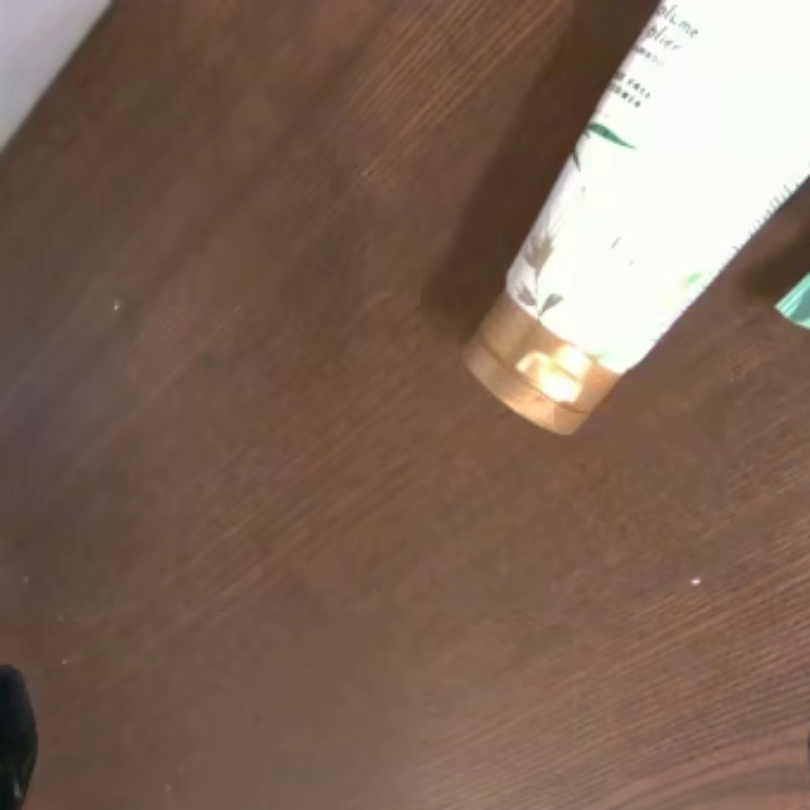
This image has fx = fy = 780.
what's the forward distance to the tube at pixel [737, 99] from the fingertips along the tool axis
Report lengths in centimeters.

About 15.8 centimeters

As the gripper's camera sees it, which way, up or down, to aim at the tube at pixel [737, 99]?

Up

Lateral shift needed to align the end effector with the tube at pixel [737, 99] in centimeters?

Right: 8.8 centimeters

